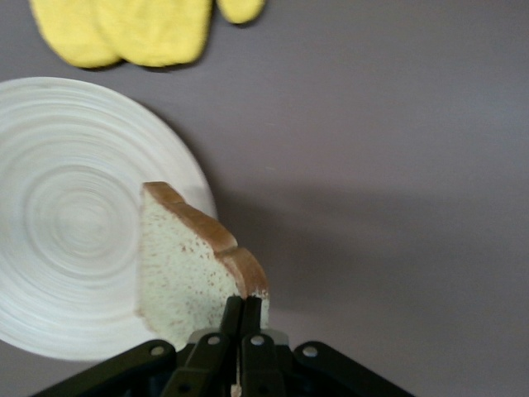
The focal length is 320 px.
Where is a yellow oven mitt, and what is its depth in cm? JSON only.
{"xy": [140, 29], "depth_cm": 29.2}
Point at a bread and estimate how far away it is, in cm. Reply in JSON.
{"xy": [186, 267], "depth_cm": 17.9}
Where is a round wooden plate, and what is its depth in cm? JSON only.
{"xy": [66, 217], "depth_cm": 33.9}
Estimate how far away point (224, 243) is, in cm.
16.7
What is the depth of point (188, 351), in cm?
11.6
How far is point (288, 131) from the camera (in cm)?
34.1
